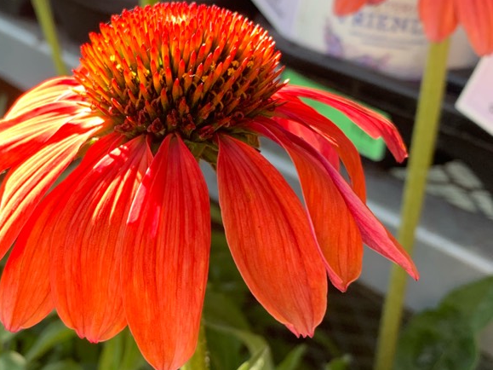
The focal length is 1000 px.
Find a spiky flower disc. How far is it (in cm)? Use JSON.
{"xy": [180, 71], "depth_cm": 18.0}
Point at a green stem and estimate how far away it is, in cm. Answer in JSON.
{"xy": [409, 212], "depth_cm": 23.5}
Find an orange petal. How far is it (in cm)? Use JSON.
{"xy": [168, 257], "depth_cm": 16.0}
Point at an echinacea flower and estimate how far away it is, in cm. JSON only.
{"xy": [161, 182], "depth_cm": 16.5}
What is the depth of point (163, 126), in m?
0.176
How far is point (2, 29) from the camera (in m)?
0.339
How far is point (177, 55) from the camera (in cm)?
18.0
